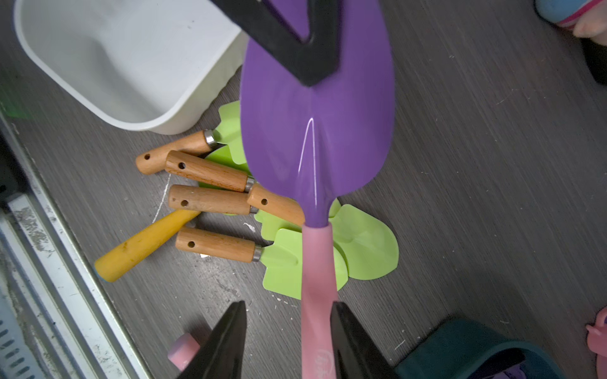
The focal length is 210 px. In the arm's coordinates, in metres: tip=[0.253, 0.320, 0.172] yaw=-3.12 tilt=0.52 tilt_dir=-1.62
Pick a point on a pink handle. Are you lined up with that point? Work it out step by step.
Pink handle: at (316, 296)
Where the gripper would land: (288, 247)
Offset right in the picture ≈ 0.013 m
Offset up in the picture ≈ 0.002 m
Picture right, in the arm's axes = (cos(yaw), sin(yaw)) = (cos(-3.12), sin(-3.12)) = (-1.000, -0.022)
Picture up, in the arm's axes = (-sin(yaw), cos(yaw)) = (0.022, -1.000)
Move = offset right · picture right + offset up · picture up = 0.013 · (-1.000, -0.022) + 0.002 · (0.022, -1.000) = (-0.013, -0.002) m
Goal = tip + move = (0.253, 0.320) + (-0.013, -0.002) = (0.240, 0.318) m
Length of the move = √((-0.013)² + (-0.002)²) = 0.013 m
Lined up (within 0.02 m)? 0.013 < 0.02, so yes
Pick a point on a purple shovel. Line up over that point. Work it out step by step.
Purple shovel: at (315, 131)
Where the gripper would land: (288, 247)
Offset right in the picture ≈ 0.010 m
Offset up in the picture ≈ 0.077 m
Picture right, in the arm's axes = (cos(yaw), sin(yaw)) = (cos(-3.12), sin(-3.12)) = (-1.000, -0.022)
Picture up, in the arm's axes = (-sin(yaw), cos(yaw)) = (0.022, -1.000)
Move = offset right · picture right + offset up · picture up = 0.010 · (-1.000, -0.022) + 0.077 · (0.022, -1.000) = (-0.008, -0.077) m
Goal = tip + move = (0.253, 0.320) + (-0.008, -0.077) = (0.245, 0.243) m
Length of the move = √((-0.008)² + (-0.077)²) = 0.077 m
Lined up to begin with (within 0.02 m)? 0.077 ≥ 0.02, so no
